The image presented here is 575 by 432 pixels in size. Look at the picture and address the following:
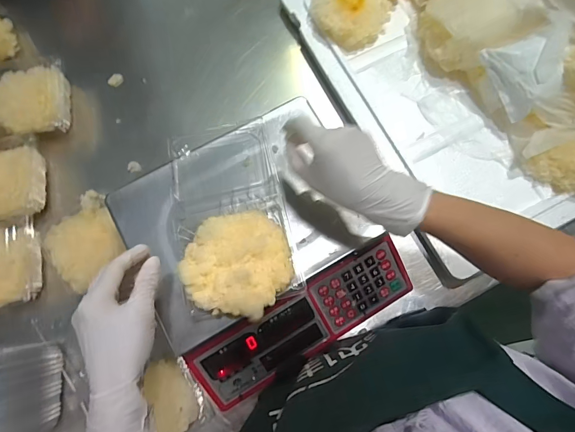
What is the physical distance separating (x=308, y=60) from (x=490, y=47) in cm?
28.2

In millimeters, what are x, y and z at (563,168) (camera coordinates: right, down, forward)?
(397, -68, 490)

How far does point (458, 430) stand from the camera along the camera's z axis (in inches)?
8.47

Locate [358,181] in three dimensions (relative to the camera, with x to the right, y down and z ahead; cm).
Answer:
(6.5, -3.2, 31.4)

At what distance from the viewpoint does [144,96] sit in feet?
1.943

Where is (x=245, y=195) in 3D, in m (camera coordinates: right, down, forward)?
(-0.053, -0.026, 0.445)

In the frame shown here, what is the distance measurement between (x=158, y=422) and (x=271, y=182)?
32.2 centimetres

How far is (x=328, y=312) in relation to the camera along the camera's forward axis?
45.9 cm

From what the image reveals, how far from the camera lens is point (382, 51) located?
1.899 ft

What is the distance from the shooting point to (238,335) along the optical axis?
1.423ft

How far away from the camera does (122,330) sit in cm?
30.2

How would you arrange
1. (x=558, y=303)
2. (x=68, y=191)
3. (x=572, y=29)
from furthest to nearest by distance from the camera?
1. (x=68, y=191)
2. (x=572, y=29)
3. (x=558, y=303)

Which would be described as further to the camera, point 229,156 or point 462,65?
point 462,65

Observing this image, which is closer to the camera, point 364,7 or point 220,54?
point 364,7

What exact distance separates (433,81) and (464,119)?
3.25 inches

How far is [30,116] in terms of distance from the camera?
1.784 ft

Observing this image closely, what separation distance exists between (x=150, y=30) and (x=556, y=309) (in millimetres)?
709

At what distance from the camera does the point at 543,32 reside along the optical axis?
0.467m

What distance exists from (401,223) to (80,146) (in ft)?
1.824

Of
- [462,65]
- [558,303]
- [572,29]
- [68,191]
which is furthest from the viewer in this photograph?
[68,191]

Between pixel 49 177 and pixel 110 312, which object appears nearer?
pixel 110 312

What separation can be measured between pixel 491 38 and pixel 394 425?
52.4 centimetres

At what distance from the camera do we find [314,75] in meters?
0.592
